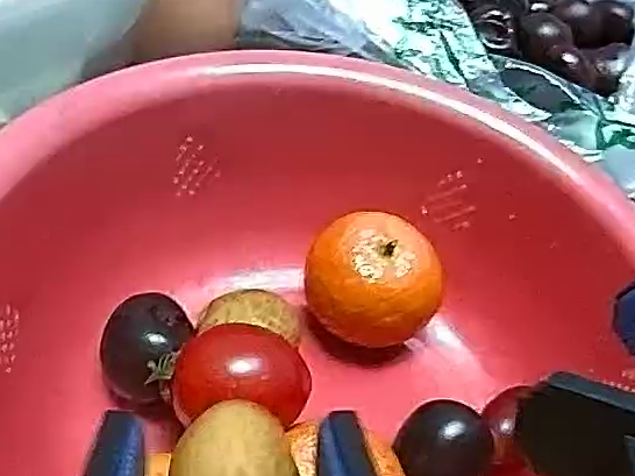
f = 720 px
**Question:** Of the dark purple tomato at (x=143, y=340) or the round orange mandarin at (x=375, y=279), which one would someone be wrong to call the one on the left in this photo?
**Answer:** The round orange mandarin.

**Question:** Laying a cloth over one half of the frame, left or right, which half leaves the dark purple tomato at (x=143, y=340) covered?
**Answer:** Left.

